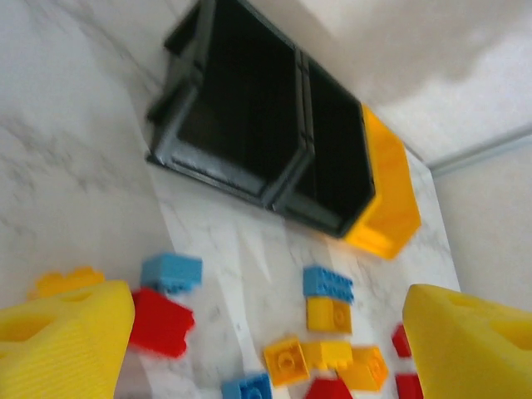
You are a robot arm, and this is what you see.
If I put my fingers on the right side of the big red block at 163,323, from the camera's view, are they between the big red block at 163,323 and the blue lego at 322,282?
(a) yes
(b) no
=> (a)
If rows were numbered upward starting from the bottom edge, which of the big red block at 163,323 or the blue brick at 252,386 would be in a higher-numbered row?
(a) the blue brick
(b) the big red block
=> (b)
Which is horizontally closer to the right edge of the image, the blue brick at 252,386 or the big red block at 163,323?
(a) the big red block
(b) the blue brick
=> (b)
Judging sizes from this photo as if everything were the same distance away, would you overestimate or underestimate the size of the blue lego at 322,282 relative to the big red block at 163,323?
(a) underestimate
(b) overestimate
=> (a)
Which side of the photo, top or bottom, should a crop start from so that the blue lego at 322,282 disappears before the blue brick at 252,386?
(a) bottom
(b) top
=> (b)
